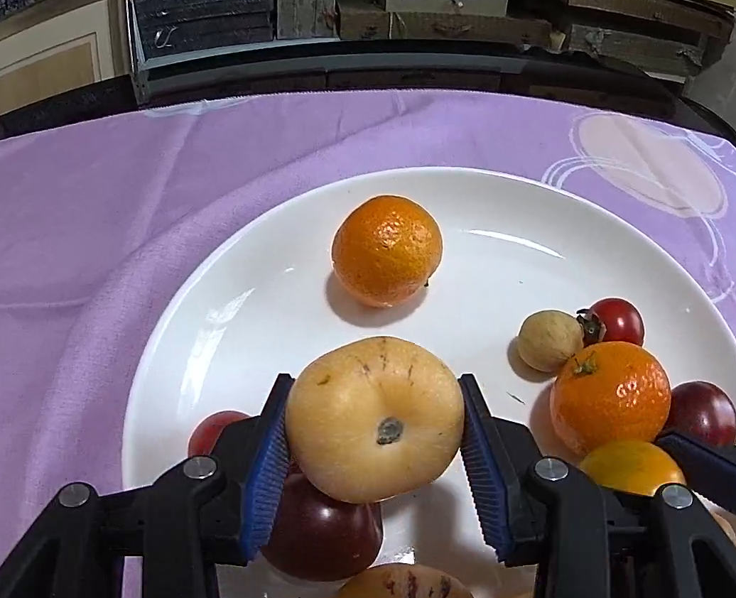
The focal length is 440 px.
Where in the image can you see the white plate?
(688,288)

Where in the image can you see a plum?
(702, 412)

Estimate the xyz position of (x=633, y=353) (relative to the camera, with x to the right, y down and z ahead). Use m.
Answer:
(0.095, 0.021, 0.136)

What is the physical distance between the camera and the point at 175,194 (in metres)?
0.268

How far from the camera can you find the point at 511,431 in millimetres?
93

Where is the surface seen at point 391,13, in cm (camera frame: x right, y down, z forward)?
(5.8, -75.6, 98.3)

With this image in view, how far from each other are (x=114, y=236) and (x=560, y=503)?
10.71 inches

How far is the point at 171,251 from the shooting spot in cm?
20.2

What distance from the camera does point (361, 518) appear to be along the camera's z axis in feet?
0.368

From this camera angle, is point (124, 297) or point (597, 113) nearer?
point (124, 297)

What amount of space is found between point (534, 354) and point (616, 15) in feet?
4.307

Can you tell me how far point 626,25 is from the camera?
0.947 m

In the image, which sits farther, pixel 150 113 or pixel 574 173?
pixel 150 113

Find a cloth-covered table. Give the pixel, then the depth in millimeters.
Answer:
(6, 302), 205 millimeters

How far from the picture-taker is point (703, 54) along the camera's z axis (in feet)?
3.473

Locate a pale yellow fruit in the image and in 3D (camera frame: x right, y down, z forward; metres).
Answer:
(374,420), at (0.001, 0.028, 0.097)

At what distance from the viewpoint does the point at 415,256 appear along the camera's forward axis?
0.172m

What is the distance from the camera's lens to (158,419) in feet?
0.453

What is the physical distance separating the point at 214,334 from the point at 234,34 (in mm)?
1147

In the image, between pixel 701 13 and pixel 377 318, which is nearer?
pixel 377 318

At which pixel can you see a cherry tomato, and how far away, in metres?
[614,320], 0.162 metres

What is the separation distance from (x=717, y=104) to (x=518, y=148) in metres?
1.561
